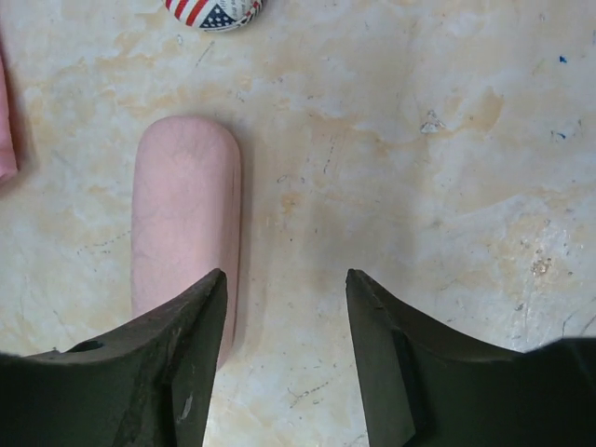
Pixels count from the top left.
Quick check: how far is the spot at [56, 251] from the spot at [425, 127]?
a. 0.173 meters
b. 0.479 meters
c. 0.288 meters
c

Of the spot at [56, 251] and the spot at [493, 20], which lies nearer to the camera?
a. the spot at [493, 20]
b. the spot at [56, 251]
a

The spot at [425, 127] — depth?
a. 0.088 meters
b. 0.129 meters
c. 0.060 meters
d. 0.188 meters
d

Looking at this photo, what's the depth of the spot at [222, 252]?
a. 0.020 meters
b. 0.044 meters
c. 0.096 meters
d. 0.208 meters
d

How far from the spot at [493, 20] is the spot at [413, 413]?
a. 0.184 meters
b. 0.069 meters
c. 0.042 meters
d. 0.113 meters
a

Which one's further back, the spot at [413, 413] or the spot at [259, 167]?
a. the spot at [413, 413]
b. the spot at [259, 167]
b

Estimate the distance from the camera to the spot at [278, 169].
a. 0.218 meters
b. 0.422 meters
a

